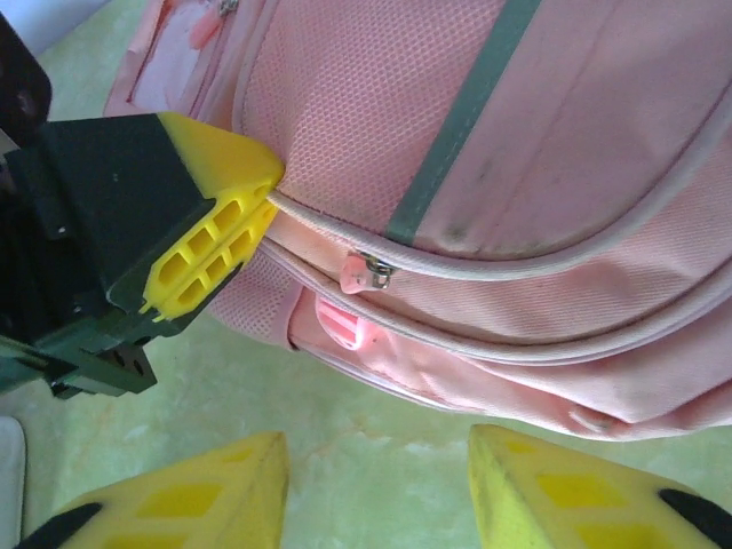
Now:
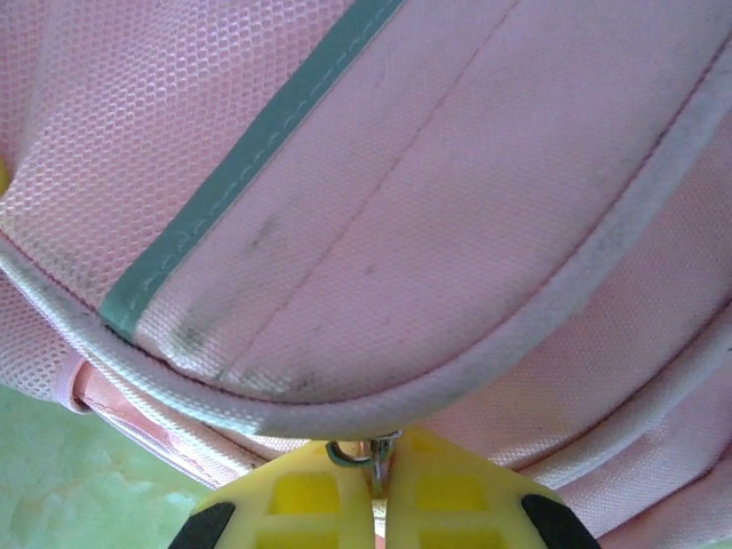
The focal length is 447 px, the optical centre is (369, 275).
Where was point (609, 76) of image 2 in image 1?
out of view
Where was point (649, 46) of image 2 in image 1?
out of view
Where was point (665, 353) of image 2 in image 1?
out of view
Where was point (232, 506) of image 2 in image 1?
on the gripper
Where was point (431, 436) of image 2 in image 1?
moved
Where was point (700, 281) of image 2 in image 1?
out of view
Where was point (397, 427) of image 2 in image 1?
moved
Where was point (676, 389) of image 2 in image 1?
out of view
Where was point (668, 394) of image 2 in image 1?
out of view
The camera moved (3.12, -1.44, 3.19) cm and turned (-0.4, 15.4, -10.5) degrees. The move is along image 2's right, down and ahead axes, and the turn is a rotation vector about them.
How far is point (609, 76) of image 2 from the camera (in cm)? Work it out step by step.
Same point in image 1: out of view, so can't triangulate
Depth by eye ≈ 9.2 cm
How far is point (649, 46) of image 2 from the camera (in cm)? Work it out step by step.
Same point in image 1: out of view, so can't triangulate
Depth by eye ≈ 9.2 cm
